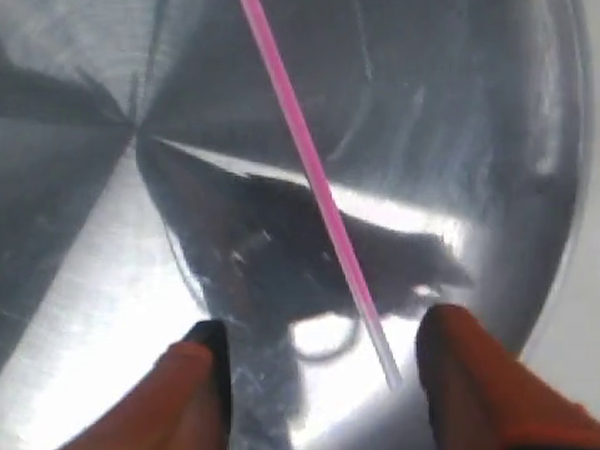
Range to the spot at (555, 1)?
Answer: about 6.8 in
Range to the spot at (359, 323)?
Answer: about 7.4 in
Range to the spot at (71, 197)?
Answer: about 7.0 in
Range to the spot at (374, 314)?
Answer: about 7.4 in
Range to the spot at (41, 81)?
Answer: about 6.8 in
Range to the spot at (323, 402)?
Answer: about 7.5 in
